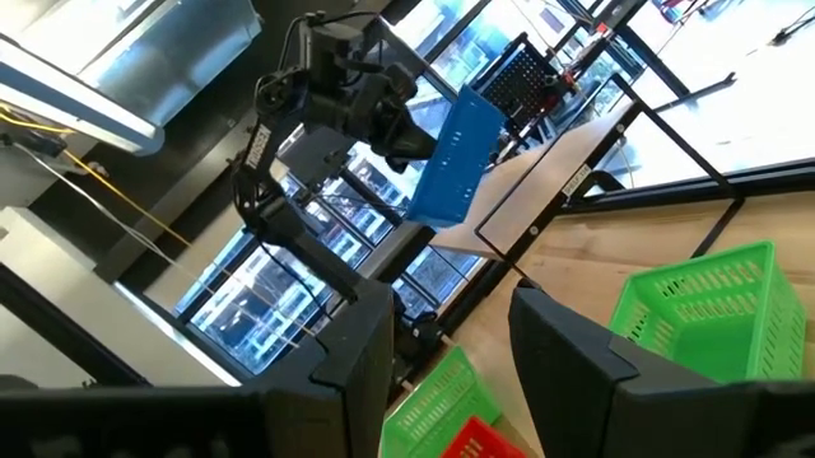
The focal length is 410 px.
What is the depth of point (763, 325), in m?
0.234
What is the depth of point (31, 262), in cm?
291.3
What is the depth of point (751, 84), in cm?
242.2
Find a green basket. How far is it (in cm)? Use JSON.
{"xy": [708, 311], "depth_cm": 32.2}
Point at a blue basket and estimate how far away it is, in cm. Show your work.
Pixel: (467, 138)
Edges: (431, 226), (484, 99)
Apparent span = sqrt((484 - 431)^2 + (226 - 99)^2) = 138 px
Physical span ≈ 15.8 cm
Depth = focal length * physical span / apparent span = 410 * 15.8 / 138 = 46.9 cm
